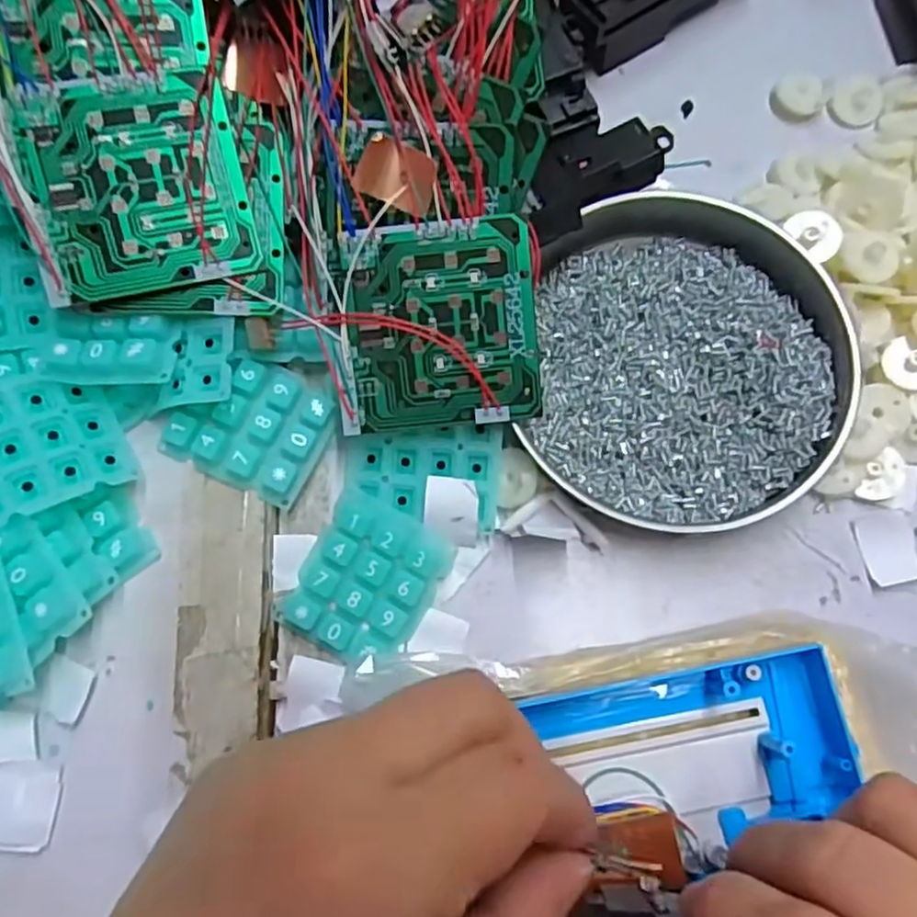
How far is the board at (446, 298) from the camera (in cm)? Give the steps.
Endpoints: (443, 222), (443, 426)
True size: about 7.3 cm
Size in the image = 426 - 222 = 204 px
Focal length: about 700 px
Distance = focal length * true size / size in the image = 700 * 7.3 / 204 = 25.0 cm
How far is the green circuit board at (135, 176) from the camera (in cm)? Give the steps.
Endpoints: (111, 80), (156, 292)
True size: about 7.6 cm
Size in the image = sqrt((156 - 111)^2 + (292 - 80)^2) = 217 px
Distance = focal length * true size / size in the image = 700 * 7.6 / 217 = 24.5 cm
